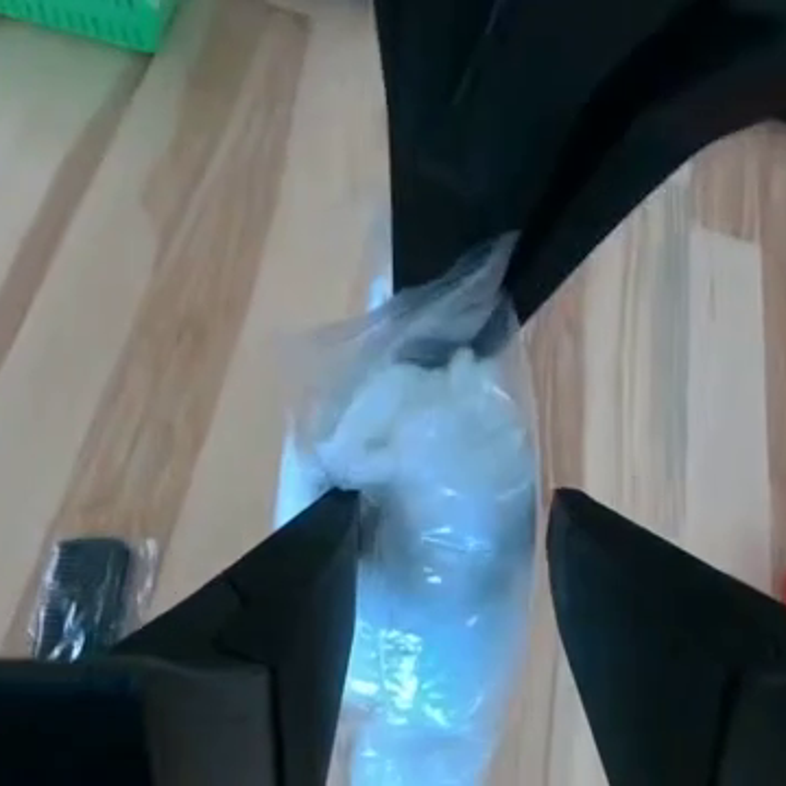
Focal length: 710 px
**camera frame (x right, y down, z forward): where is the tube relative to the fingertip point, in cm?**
(-12.5, 5.2, 15.7)

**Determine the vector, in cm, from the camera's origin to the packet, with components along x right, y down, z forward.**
(0.7, 1.1, 11.2)

